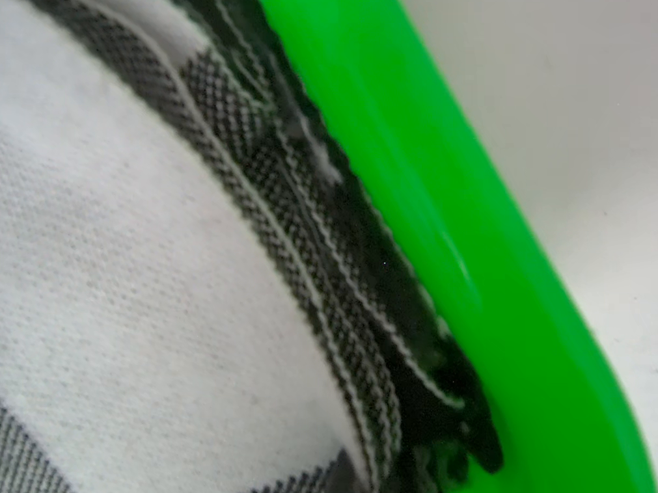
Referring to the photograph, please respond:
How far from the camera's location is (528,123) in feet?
0.471

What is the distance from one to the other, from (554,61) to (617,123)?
0.028 meters

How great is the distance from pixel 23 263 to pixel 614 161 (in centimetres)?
16.3

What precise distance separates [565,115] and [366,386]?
11.1 centimetres

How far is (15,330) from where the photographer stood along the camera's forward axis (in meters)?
0.087

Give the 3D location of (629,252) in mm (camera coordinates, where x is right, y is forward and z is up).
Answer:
(103, 142, -2)

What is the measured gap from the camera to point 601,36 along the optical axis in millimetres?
134

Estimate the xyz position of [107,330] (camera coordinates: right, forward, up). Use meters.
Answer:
(-0.042, 0.087, -0.014)

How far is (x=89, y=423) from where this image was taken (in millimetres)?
93

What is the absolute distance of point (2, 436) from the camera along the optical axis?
0.318 ft

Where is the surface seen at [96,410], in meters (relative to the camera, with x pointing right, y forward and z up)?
(-0.046, 0.092, -0.030)

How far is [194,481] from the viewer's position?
0.099m

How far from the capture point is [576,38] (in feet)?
0.446

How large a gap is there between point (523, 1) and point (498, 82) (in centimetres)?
2.5

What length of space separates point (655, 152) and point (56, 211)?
16.7 cm

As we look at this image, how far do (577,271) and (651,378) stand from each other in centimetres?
4.4

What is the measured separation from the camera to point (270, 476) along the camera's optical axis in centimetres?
9.9

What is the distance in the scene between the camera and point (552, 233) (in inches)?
5.79
